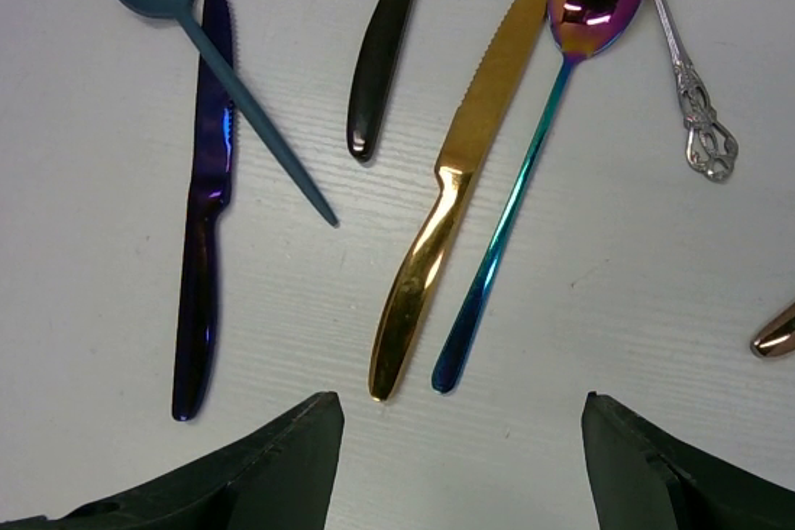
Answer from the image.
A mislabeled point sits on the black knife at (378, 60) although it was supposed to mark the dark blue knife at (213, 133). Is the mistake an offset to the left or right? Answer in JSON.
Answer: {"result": "right"}
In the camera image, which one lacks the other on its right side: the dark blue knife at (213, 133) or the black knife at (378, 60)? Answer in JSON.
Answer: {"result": "the black knife"}
